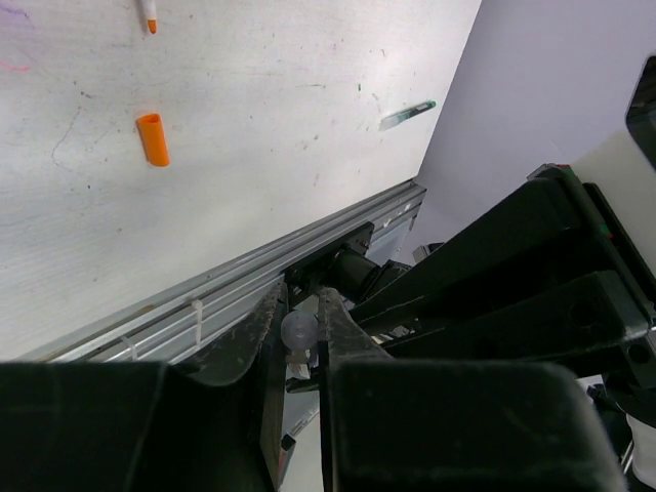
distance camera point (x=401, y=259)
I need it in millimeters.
Approximately 845 mm

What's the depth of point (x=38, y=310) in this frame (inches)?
Approximately 9.4 in

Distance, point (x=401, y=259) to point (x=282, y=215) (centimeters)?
Approximately 48.7 cm

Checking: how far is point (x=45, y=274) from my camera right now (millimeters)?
Approximately 232 mm

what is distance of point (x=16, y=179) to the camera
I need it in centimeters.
Approximately 19.6 cm

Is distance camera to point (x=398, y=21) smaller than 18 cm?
No

